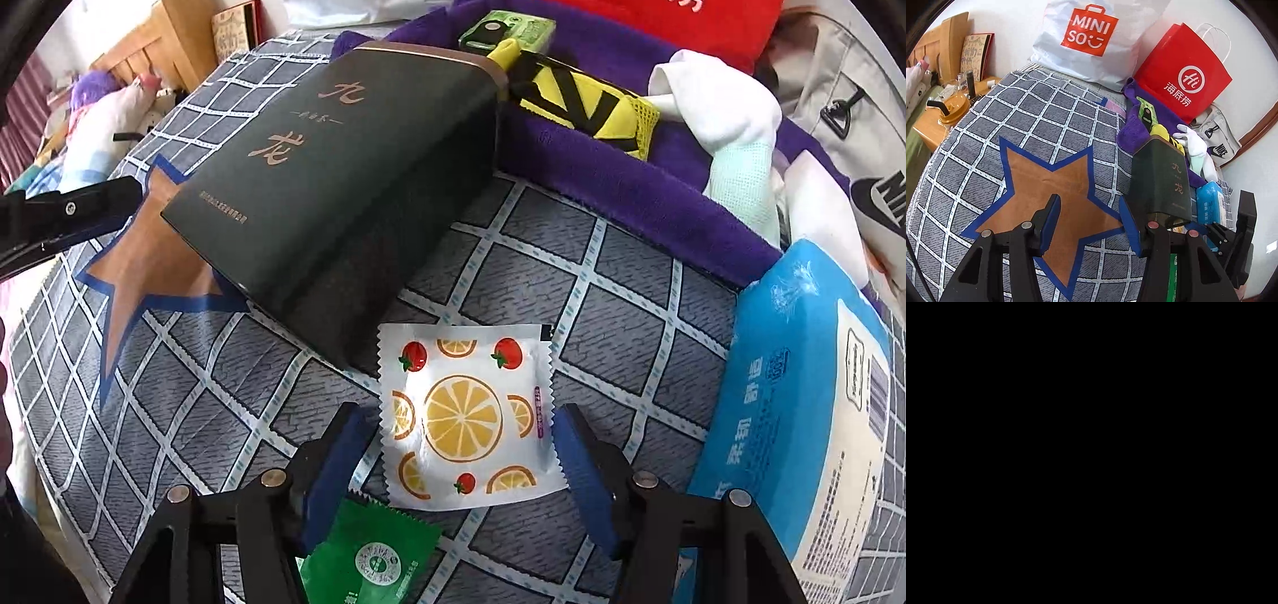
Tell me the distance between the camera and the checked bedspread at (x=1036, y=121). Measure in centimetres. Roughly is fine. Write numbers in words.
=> nineteen centimetres
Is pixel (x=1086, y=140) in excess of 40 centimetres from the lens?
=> no
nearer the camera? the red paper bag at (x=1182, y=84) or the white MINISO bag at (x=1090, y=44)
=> the white MINISO bag
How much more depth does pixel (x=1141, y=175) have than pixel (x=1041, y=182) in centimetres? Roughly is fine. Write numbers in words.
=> three centimetres
